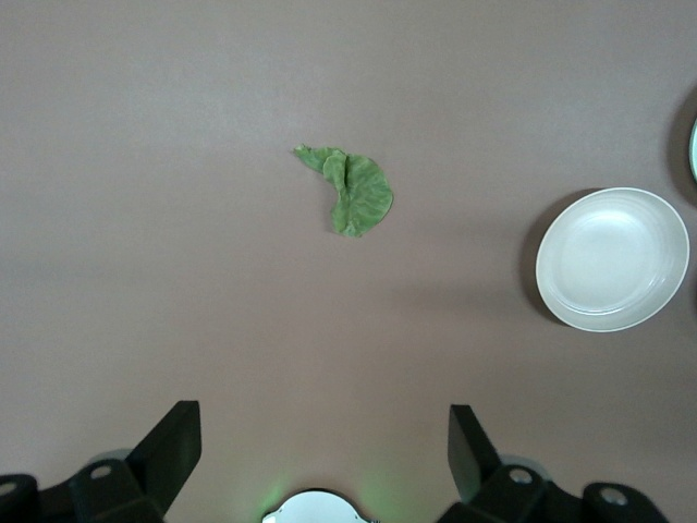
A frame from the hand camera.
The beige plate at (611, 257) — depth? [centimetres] Somewhere near 57.0 centimetres.
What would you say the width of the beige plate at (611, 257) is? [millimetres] Somewhere near 199 millimetres.
